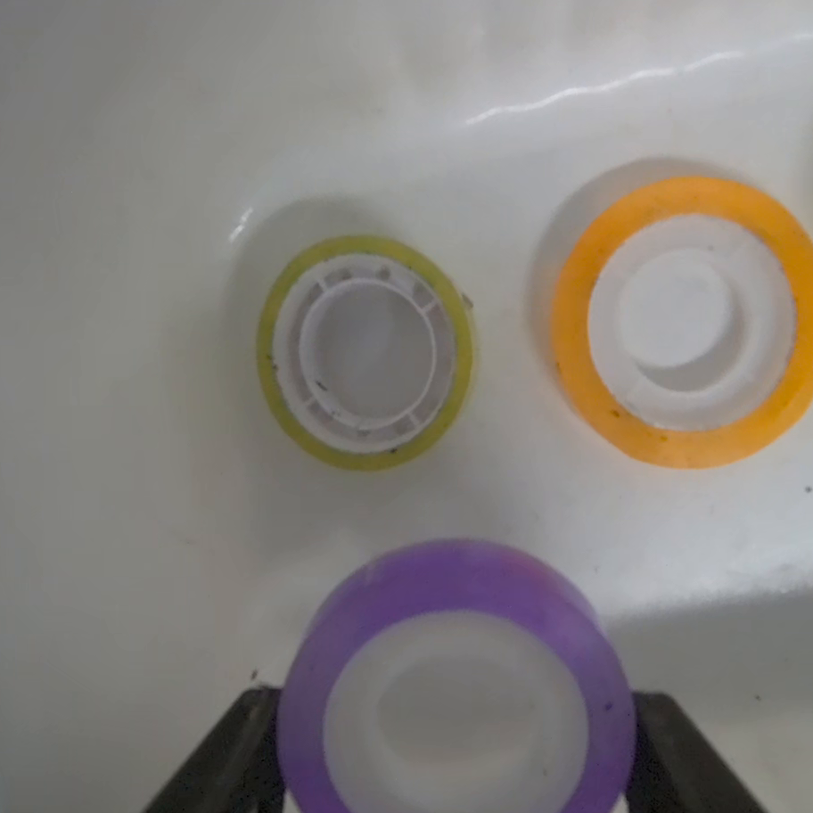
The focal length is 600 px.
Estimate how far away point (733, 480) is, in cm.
12.7
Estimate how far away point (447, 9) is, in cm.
9.3
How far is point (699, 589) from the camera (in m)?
0.129
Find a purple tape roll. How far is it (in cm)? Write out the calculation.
Position in the image: (428, 576)
Edges: (296, 801), (606, 638)
Size in pixels = √((606 − 296)² + (801 − 638)²) = 350 px
Physical size ≈ 4.7 cm
Distance from the camera = focal length × physical size / size in pixels = 600 × 4.7 / 350 = 8.1 cm
